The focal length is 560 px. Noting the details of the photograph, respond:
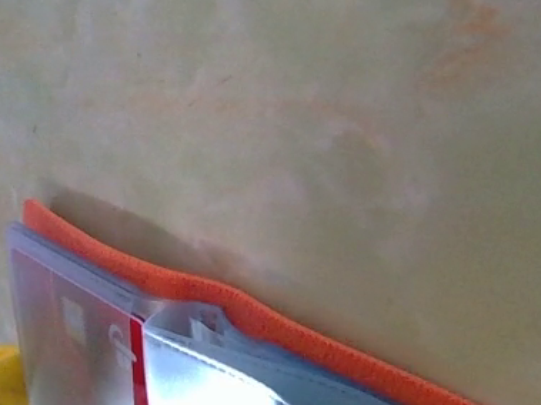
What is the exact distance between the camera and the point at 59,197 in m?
0.151

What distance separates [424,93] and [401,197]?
0.015 metres

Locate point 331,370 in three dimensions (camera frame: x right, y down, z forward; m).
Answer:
(0.011, 0.030, 0.096)

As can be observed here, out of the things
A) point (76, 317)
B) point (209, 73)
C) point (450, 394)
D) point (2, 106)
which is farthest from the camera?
point (2, 106)

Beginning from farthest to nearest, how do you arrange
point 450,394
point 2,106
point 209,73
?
point 2,106 → point 209,73 → point 450,394

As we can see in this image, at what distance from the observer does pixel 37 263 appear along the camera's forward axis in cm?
13.3

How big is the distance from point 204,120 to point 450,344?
60mm

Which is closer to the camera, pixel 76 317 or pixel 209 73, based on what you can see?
pixel 209 73

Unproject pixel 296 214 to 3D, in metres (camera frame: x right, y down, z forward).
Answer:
(0.005, 0.002, 0.097)

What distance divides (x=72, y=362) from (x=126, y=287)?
0.031 metres

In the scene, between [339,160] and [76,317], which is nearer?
[339,160]

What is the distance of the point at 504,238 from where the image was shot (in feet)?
0.240

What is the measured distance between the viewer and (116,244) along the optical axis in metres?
0.137

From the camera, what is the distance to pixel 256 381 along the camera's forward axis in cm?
9.1

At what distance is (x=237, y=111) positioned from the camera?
0.101 meters

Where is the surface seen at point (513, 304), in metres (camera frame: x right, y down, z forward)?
(0.033, 0.014, 0.074)

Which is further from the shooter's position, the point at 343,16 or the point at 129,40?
the point at 129,40

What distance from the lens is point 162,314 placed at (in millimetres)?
110

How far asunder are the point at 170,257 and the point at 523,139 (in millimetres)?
79

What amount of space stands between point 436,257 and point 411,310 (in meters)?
0.010

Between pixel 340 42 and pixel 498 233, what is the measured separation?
3.6 centimetres

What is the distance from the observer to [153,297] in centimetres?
11.8

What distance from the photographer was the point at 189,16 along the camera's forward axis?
4.10 inches
